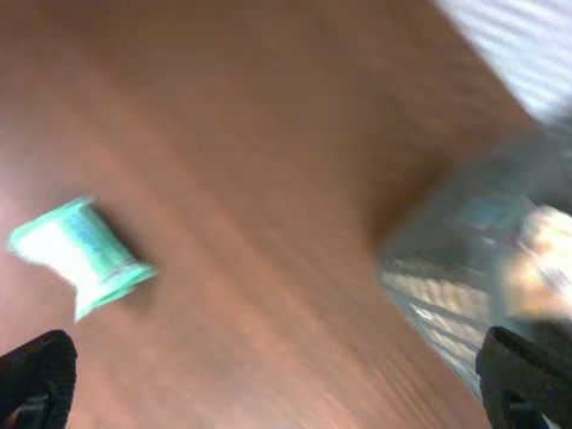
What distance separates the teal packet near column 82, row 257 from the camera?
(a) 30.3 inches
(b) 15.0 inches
(b)
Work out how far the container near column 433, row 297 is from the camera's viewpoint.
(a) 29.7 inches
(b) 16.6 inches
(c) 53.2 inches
(b)
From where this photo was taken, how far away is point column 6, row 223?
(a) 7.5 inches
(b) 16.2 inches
(b)
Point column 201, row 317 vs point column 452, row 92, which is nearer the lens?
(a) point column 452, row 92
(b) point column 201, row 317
(b)
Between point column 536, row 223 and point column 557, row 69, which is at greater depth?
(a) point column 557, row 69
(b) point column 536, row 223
(a)
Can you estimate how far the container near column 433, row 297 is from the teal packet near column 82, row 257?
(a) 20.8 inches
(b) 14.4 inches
(b)
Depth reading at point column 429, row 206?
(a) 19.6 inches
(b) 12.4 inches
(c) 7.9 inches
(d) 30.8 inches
(a)
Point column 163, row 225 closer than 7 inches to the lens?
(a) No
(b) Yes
(a)
